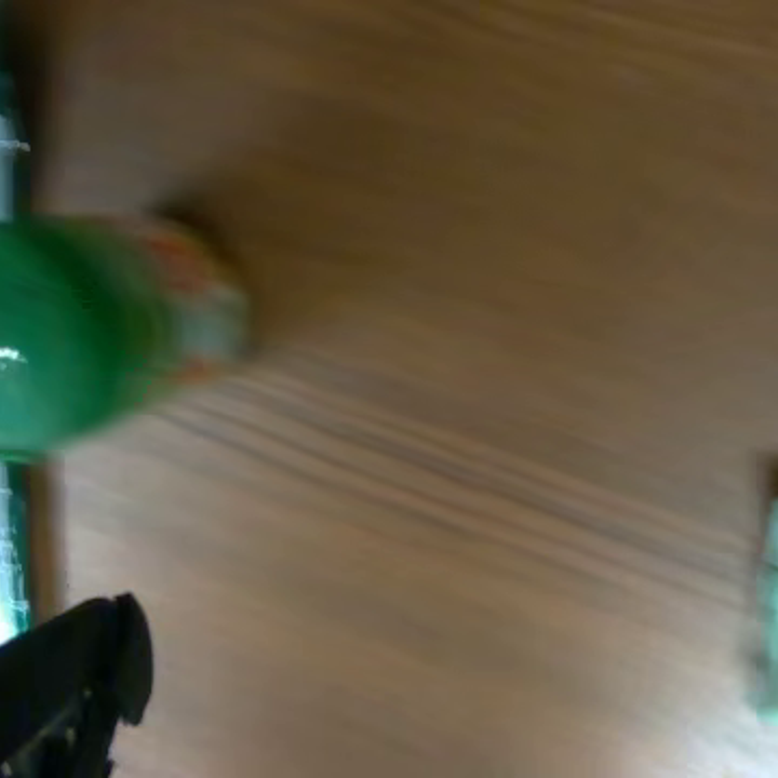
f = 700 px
In the gripper's frame, the green-lidded jar @ <59, 316> sits relative to its pointing line, up or down, at 12 millimetres up.
The lateral offset of the green-lidded jar @ <59, 316> from the gripper fingertips is 109 millimetres left.
The green-lidded jar @ <59, 316> lies at roughly 182 millimetres from the camera.
